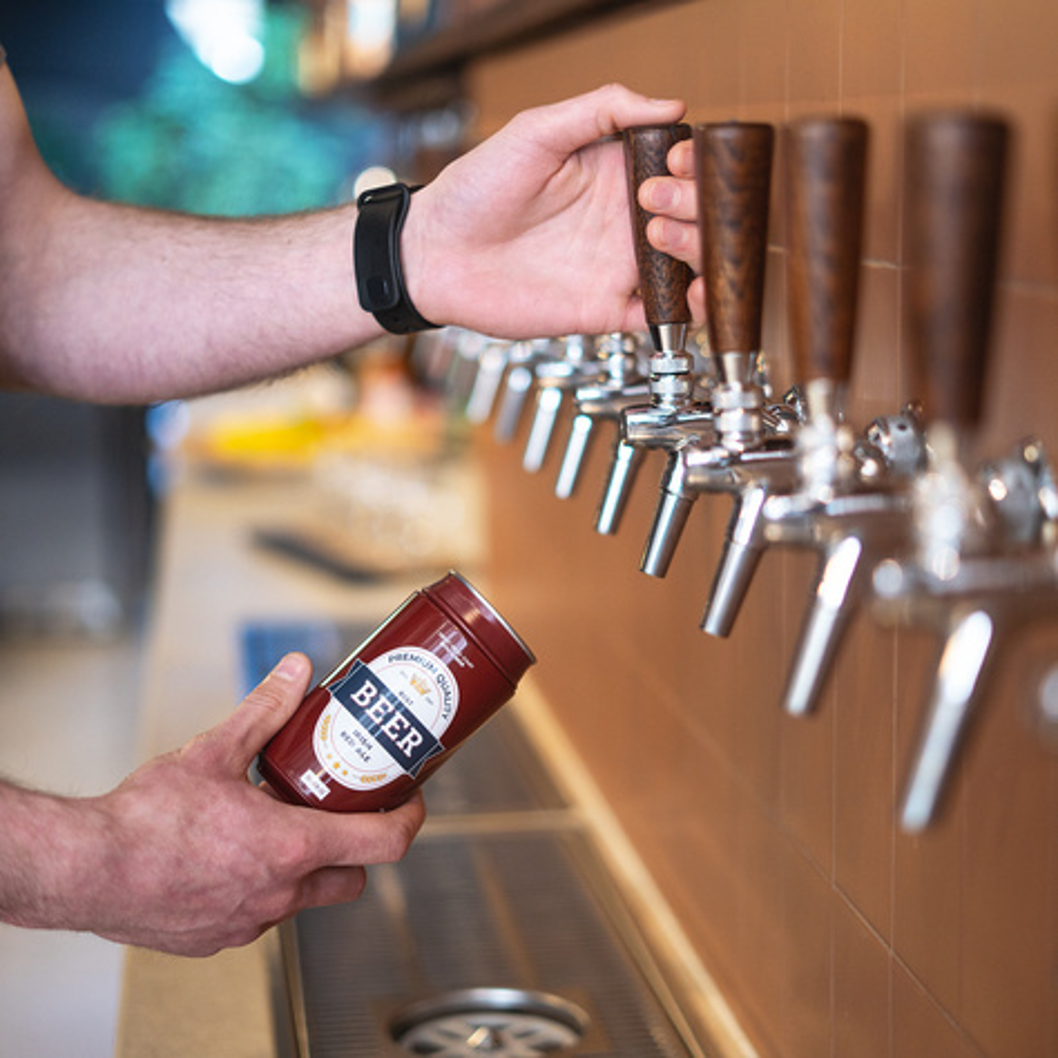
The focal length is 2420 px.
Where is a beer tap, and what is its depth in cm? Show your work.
Pixel: (826, 445)
Endpoints: (818, 699), (826, 119)
Apparent span = √((826 - 818)² + (699 - 119)²) = 580 px
Real span ≈ 18.2 cm
Distance = focal length · real span / apparent span = 2420 · 18.2 / 580 = 75.9 cm
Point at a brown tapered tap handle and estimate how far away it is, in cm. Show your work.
Pixel: (954, 255)
Endpoints: (949, 422), (956, 112)
Apparent span = √((956 - 949)² + (422 - 112)²) = 310 px
Real span ≈ 8.9 cm
Distance = focal length · real span / apparent span = 2420 · 8.9 / 310 = 69.5 cm
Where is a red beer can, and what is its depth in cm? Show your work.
Pixel: (398, 704)
Endpoints: (284, 800), (501, 617)
Apparent span = √((501 - 284)² + (800 - 617)²) = 284 px
Real span ≈ 11.7 cm
Distance = focal length · real span / apparent span = 2420 · 11.7 / 284 = 99.7 cm
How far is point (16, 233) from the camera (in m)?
1.391
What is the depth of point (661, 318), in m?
0.977
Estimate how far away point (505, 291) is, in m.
1.193
